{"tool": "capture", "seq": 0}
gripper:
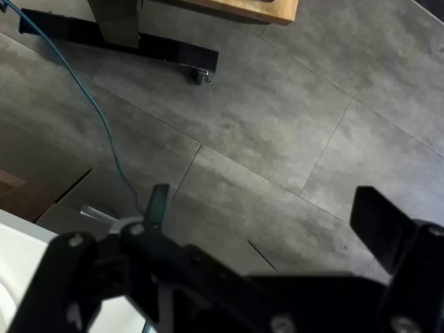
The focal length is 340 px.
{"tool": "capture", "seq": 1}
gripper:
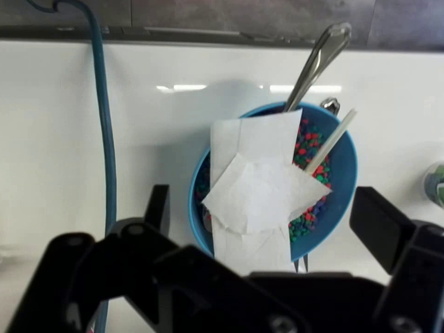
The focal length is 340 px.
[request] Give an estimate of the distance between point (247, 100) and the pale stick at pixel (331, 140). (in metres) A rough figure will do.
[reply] about 0.1 m
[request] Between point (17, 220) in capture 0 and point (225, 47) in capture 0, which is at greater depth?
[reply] point (225, 47) in capture 0
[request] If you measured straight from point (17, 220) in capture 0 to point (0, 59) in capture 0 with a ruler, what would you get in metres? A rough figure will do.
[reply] about 1.1 m
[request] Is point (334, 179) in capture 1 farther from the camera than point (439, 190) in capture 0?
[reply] no
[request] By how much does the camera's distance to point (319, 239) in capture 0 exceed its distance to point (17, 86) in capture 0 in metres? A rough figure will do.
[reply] about 0.4 m
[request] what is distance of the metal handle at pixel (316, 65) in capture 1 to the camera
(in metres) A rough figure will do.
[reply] about 0.3 m
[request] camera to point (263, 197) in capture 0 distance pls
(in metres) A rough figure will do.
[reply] about 1.5 m
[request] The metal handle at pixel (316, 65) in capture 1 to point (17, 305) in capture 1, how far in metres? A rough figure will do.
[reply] about 0.4 m
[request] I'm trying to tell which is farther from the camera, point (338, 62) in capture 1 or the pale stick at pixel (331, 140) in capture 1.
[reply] point (338, 62) in capture 1
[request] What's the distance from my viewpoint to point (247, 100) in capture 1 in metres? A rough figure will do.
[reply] about 0.3 m
